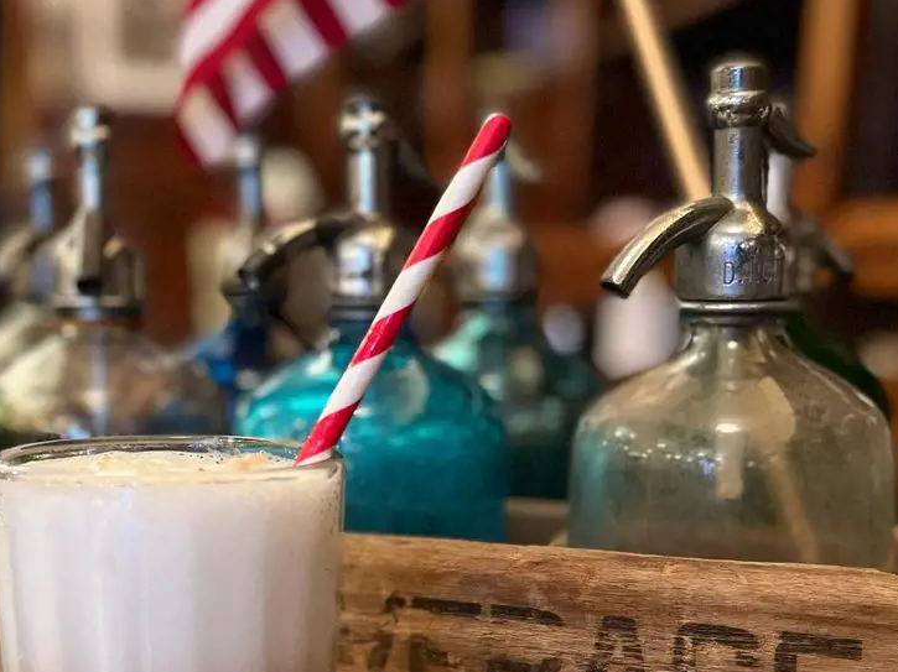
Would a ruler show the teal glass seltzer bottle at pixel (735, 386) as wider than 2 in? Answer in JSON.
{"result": true}
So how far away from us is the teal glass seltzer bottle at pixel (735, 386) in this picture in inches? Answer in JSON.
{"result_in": 21.0}
